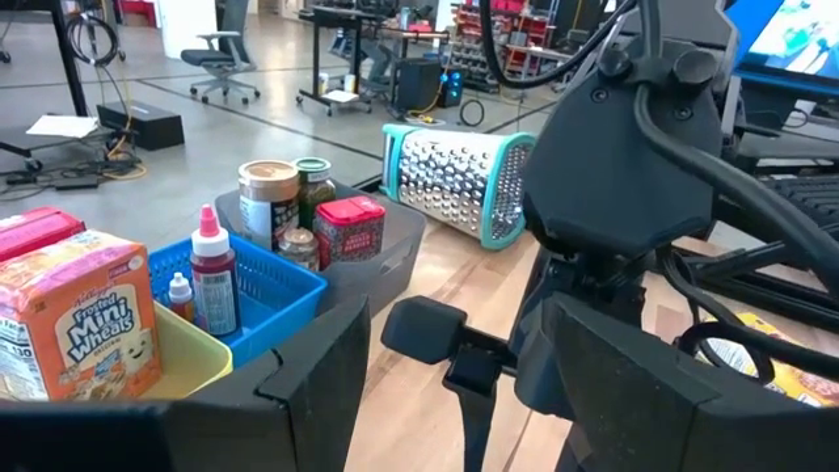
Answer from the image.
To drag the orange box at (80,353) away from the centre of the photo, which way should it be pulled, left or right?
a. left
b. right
a
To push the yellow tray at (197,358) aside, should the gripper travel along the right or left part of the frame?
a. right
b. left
b
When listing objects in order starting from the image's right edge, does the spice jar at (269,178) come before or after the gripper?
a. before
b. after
b
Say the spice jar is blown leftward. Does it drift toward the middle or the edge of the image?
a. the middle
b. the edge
b
